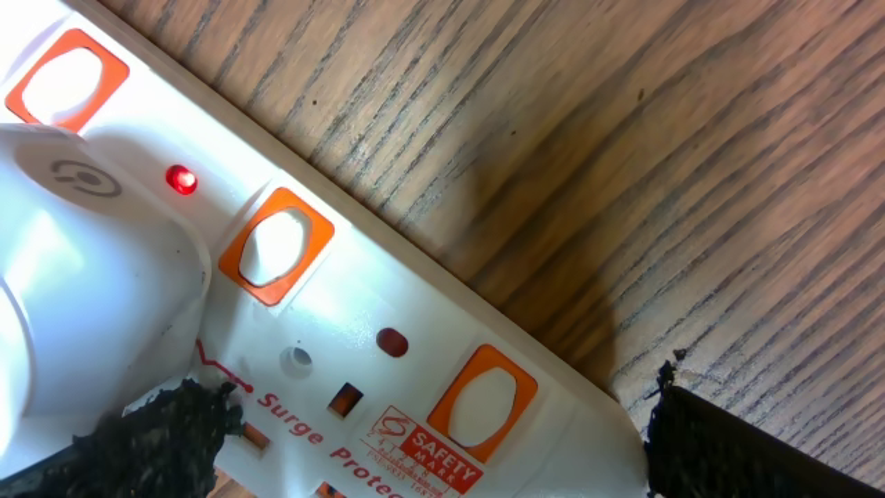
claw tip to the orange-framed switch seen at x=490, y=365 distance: 0.6 in.
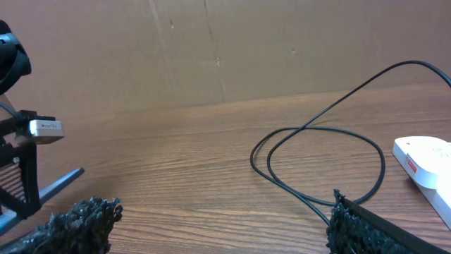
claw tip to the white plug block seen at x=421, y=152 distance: 12.1 in.
